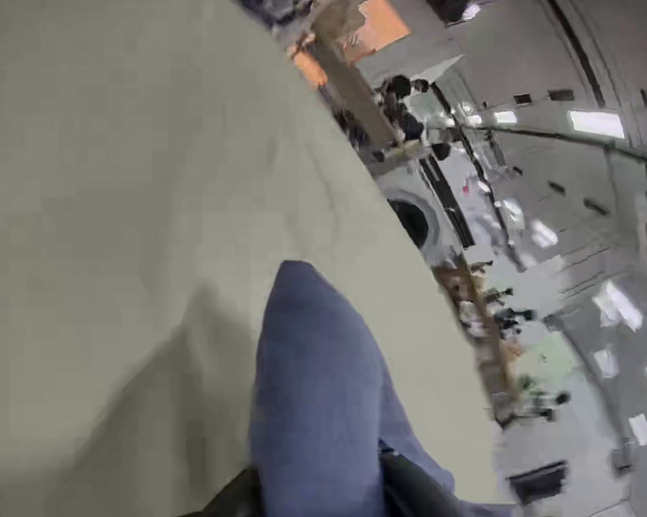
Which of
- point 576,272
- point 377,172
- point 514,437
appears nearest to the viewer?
point 377,172

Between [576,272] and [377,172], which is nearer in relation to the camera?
[377,172]

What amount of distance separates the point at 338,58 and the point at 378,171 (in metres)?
0.635

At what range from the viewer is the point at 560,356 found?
3798mm

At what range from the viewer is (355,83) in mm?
1278

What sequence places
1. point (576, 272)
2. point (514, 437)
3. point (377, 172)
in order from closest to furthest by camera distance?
point (377, 172) < point (514, 437) < point (576, 272)

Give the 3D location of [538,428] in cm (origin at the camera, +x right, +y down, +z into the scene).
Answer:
(331.7, 242.7, 296.7)

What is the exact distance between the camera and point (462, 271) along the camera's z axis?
1.522 meters

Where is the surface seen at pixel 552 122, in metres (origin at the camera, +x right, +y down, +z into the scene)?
(5.954, -3.996, 5.543)

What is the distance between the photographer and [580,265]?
494.1 cm

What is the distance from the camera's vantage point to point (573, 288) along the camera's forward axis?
16.617 feet

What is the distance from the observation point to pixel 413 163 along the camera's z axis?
135.1 centimetres

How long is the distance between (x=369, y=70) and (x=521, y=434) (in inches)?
281.58

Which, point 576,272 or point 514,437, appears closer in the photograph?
point 514,437

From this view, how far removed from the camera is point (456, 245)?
4.858 ft

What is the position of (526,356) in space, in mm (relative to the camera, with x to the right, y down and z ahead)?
(3719, 1636, 4116)

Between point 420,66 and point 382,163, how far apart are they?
16.859 ft

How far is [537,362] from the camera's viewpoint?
3899 mm

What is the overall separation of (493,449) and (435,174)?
1.243 m

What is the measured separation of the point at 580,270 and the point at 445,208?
6.466 metres

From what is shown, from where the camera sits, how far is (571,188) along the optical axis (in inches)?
247.32

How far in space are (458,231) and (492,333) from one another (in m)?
0.748
